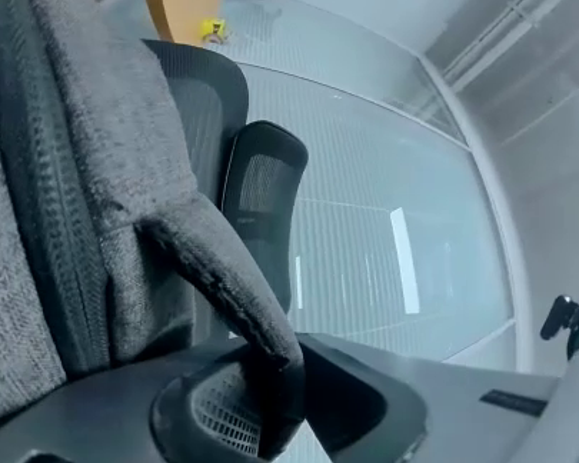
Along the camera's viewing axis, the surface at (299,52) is 83.3 cm out.
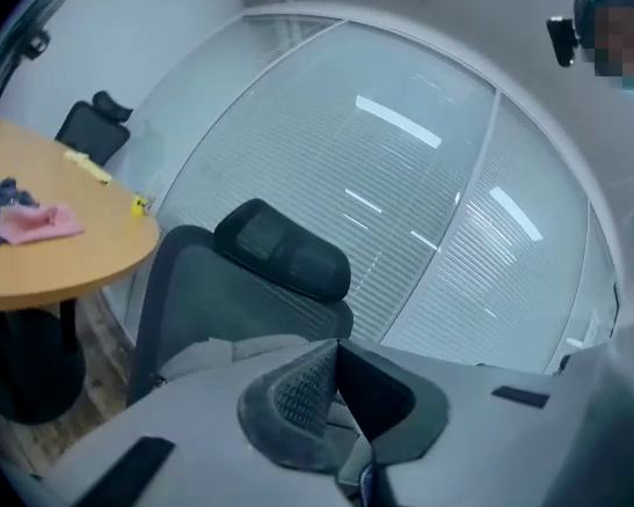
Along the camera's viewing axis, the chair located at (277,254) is 42.4 cm out.
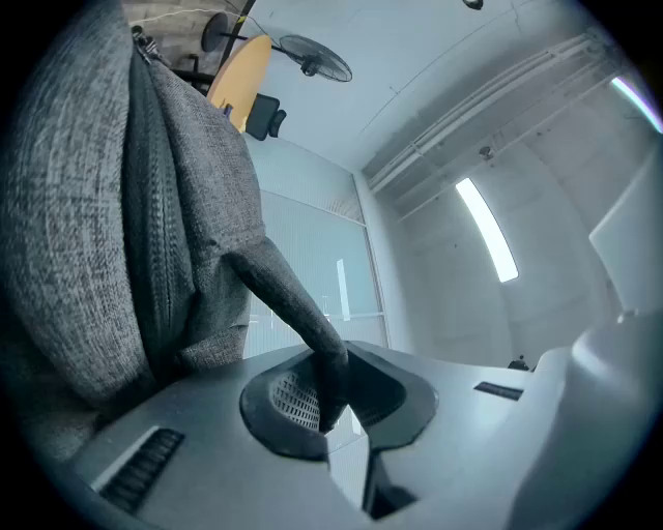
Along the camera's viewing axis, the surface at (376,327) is 148.5 cm out.
